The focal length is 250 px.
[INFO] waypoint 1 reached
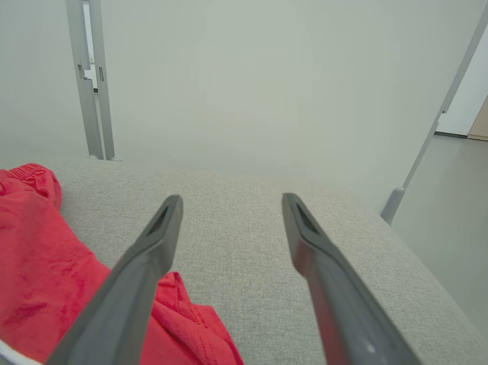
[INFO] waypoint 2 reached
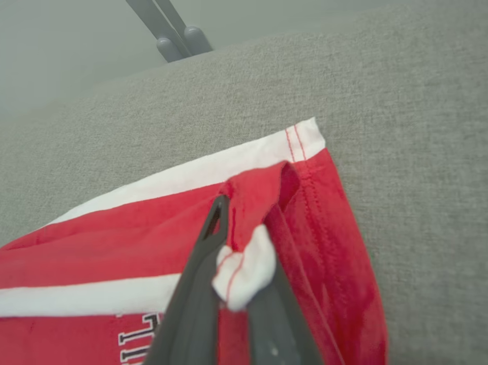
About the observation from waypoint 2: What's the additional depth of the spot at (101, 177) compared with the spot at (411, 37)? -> approximately 1.2 inches
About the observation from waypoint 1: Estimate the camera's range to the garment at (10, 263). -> approximately 6.9 inches
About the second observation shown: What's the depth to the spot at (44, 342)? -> approximately 4.8 inches
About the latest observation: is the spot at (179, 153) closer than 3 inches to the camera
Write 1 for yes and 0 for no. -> 0
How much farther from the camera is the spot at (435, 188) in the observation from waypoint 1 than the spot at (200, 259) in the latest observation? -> 74.6 inches
